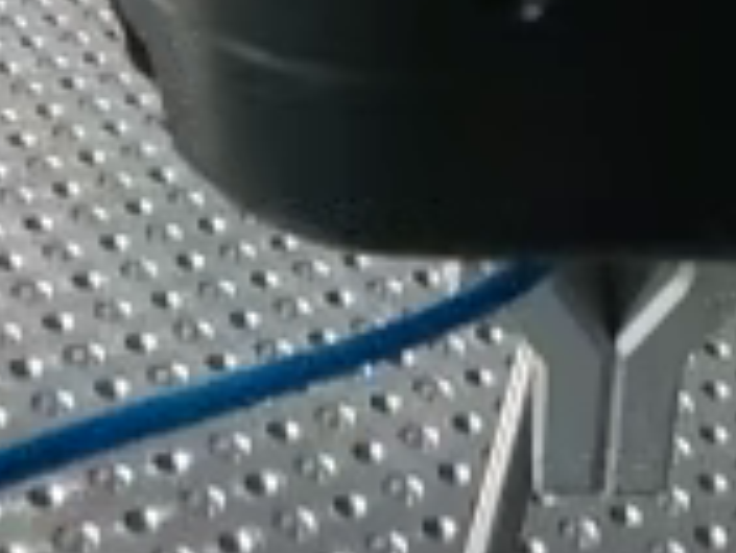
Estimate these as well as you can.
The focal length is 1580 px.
> How far away from the viewer does the spot at (127, 524) sit? Tell me briefly.
Maybe 33.0 centimetres.
> How far away from the viewer does the spot at (70, 352) sit? Tell me briefly.
Depth: 37.5 centimetres.
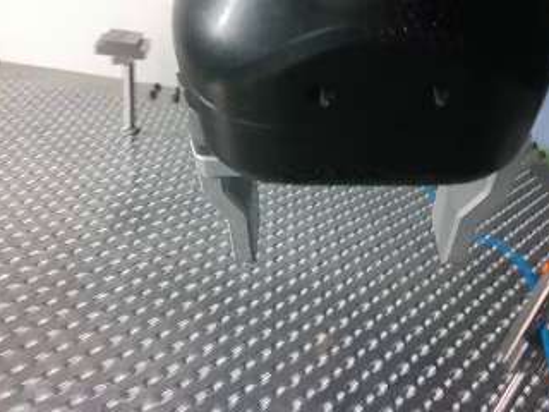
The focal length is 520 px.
> How far away from the viewer does the spot at (498, 218) sit? Tell me briefly.
Maybe 56.7 centimetres.
> How far away from the viewer does the spot at (30, 186) sit? Tell me briefly.
Depth: 49.4 centimetres.
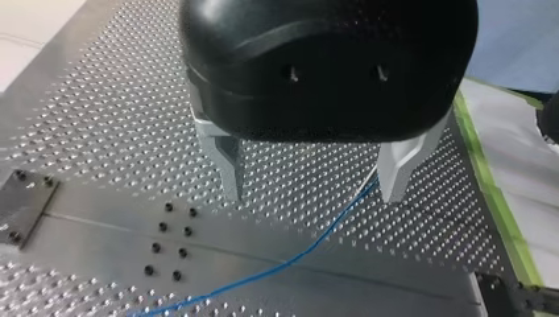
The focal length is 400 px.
> How far away from the viewer does the spot at (177, 97) sit? Tell me briefly.
Maybe 65.6 centimetres.
> How far away from the viewer does the spot at (277, 280) sit? Tell me briefly.
Depth: 48.6 centimetres.
